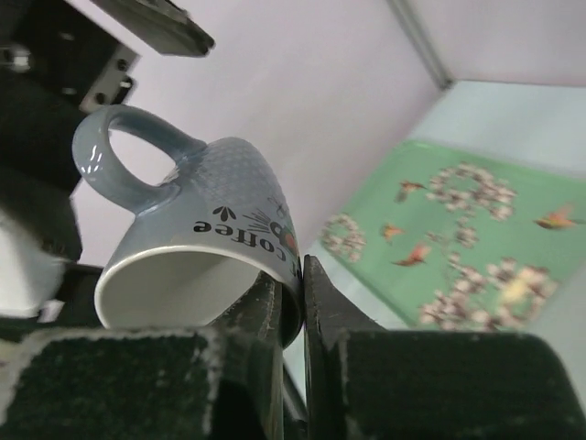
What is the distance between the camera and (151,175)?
0.70 meters

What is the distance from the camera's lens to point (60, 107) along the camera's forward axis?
171 mm

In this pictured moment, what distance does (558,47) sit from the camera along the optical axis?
22.42 inches

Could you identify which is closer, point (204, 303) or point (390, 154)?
point (204, 303)

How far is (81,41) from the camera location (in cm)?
17.1

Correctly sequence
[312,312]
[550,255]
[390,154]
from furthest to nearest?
1. [390,154]
2. [550,255]
3. [312,312]

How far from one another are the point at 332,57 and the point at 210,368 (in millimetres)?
807

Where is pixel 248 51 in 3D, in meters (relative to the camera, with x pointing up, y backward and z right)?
(0.328, -0.685, -0.093)

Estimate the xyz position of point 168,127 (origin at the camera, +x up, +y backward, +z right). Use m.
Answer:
(0.037, -0.139, -0.050)

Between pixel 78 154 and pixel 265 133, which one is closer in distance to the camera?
pixel 78 154

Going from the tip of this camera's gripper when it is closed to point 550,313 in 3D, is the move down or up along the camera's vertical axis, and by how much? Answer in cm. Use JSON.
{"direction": "down", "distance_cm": 9.5}

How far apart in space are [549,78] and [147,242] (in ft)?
2.51

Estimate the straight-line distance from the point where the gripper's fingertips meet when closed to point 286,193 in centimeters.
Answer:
69.0

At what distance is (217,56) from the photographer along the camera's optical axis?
668mm

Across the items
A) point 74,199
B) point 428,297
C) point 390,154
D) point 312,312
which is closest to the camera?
point 312,312

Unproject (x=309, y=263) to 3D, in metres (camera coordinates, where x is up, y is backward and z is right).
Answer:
(-0.015, -0.132, 0.005)

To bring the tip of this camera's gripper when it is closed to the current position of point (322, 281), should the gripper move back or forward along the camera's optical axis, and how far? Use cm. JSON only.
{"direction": "back", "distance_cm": 3.8}

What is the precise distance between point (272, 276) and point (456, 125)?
74.2cm

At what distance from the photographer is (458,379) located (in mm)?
31

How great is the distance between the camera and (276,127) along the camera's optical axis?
0.77 meters

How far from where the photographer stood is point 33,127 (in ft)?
0.55

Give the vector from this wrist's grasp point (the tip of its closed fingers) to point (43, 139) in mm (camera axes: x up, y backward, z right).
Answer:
(56, -20, -120)

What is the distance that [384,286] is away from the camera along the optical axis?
62.4cm

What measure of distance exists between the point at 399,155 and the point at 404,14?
0.29 meters

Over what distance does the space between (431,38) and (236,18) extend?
16.74 inches

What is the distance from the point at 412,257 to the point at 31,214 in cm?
56.9

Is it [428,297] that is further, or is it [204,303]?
[428,297]
